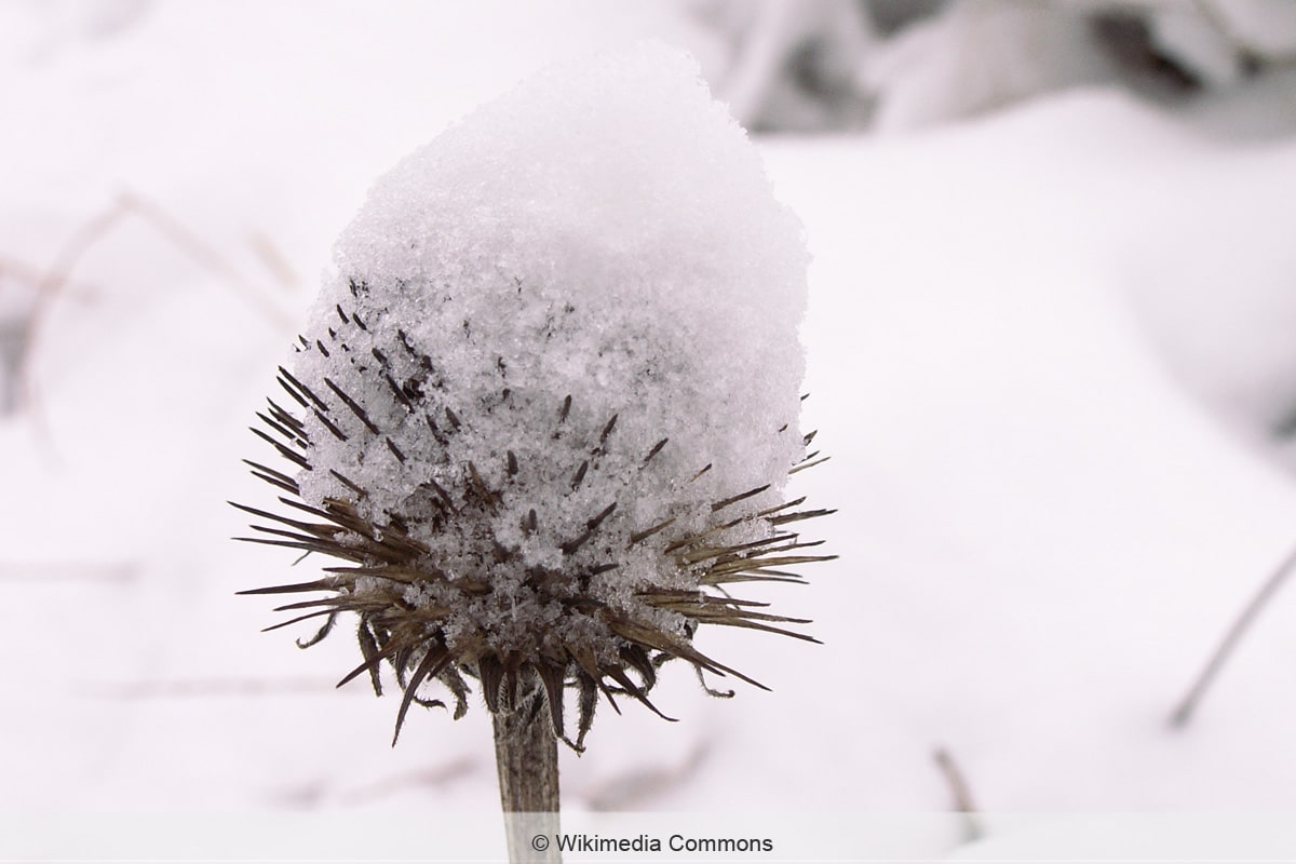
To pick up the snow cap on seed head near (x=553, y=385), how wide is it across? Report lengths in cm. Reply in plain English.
It measures about 3.2 centimeters.
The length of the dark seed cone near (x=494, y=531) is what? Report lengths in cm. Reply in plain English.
Around 3.7 centimeters, longest side.
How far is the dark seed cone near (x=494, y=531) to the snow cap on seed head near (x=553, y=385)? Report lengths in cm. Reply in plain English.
About 1.0 centimeters apart.
